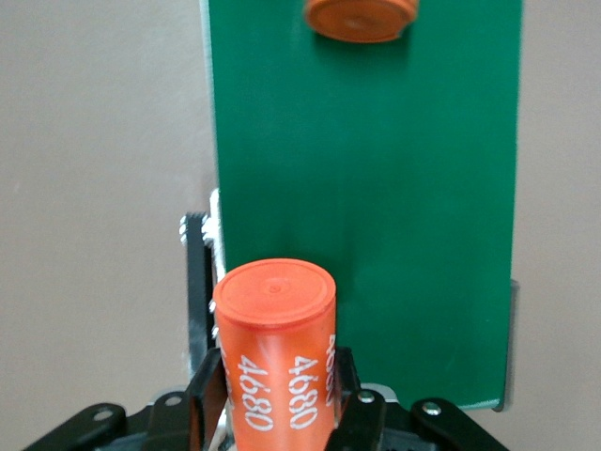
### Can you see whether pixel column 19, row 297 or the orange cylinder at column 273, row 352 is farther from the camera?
Pixel column 19, row 297

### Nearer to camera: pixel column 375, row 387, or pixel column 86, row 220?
Pixel column 375, row 387

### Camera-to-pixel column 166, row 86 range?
23.2 cm

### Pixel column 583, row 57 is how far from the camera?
24.3 cm

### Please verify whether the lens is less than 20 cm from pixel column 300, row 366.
Yes

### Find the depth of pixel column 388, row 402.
12.2 cm

